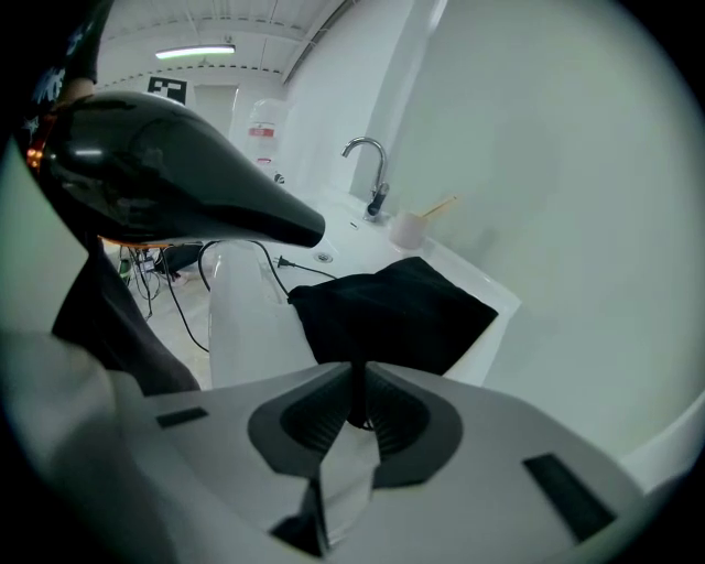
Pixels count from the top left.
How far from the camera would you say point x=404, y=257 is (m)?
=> I'd say 0.412 m.
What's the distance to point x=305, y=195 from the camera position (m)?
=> Maybe 0.707 m.
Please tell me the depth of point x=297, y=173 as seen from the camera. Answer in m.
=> Depth: 1.192 m.
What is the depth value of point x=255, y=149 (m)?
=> 0.916 m, roughly.
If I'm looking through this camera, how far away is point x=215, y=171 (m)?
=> 0.069 m or so.
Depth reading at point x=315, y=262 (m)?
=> Around 0.531 m.
